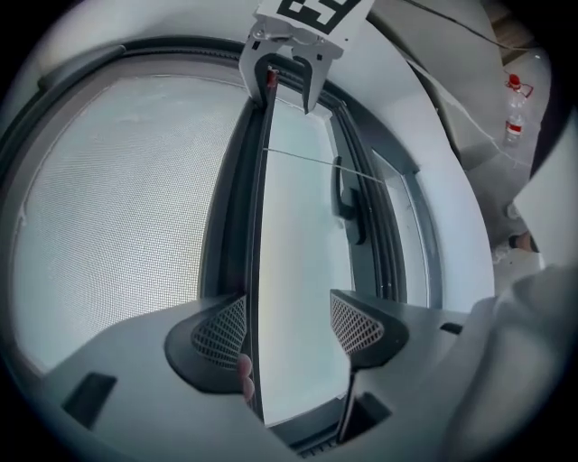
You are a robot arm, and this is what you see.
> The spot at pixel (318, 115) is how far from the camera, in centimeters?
37.6 centimeters
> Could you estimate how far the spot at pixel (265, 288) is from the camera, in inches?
6.6 inches
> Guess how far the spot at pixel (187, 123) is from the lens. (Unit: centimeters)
17.9 centimeters
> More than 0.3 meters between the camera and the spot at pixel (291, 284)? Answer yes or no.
no
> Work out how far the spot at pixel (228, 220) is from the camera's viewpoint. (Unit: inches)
4.1 inches
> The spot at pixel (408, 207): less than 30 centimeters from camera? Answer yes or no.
no
